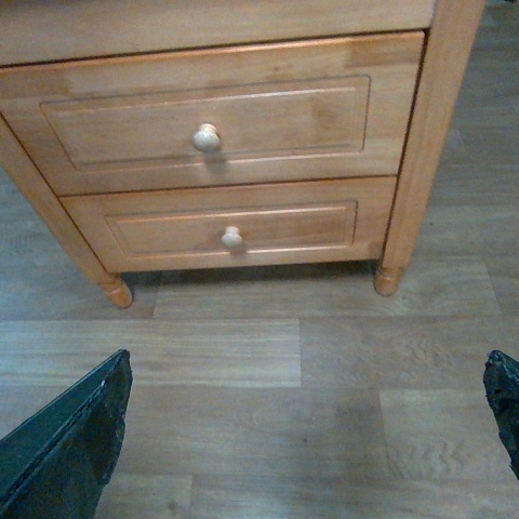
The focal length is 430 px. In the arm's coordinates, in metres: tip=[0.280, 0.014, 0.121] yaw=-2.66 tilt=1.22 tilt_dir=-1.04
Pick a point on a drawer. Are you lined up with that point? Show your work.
Drawer: pixel (112, 123)
Going straight down, the gripper lands: below the picture
Error right in the picture ≈ -0.164 m
Error up in the picture ≈ 0.304 m
Picture right, in the arm's axes = (cos(yaw), sin(yaw)) = (cos(-2.66), sin(-2.66)) = (-0.886, -0.463)
Picture up, in the arm's axes = (-sin(yaw), cos(yaw)) = (0.463, -0.886)
Move = error right × picture right + error up × picture up = -0.164 × (-0.886, -0.463) + 0.304 × (0.463, -0.886) = (0.286, -0.193) m
Goal = tip + move = (0.280, 0.014) + (0.286, -0.193) = (0.566, -0.179) m
Distance to move = √(0.286² + (-0.193)²) = 0.345 m
Lined up (within 0.02 m)? 0.345 ≥ 0.02, so no
